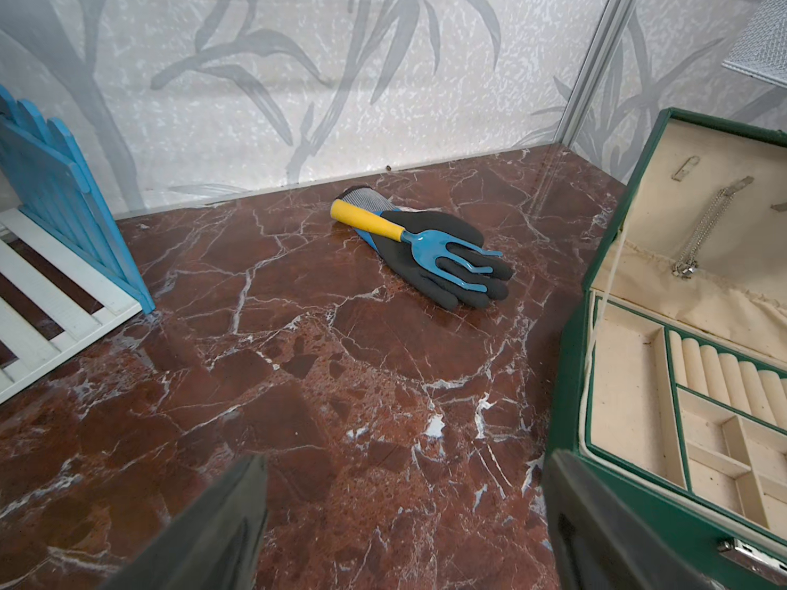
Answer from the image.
How far away along the pointing direction is the box at [711, 411] from the gripper fingertips? Round it.
Close to 14 centimeters.

Estimate the left/right move needed to align the gripper with the box at [711, 411]. Round it.
25 centimeters to the right, more or less.

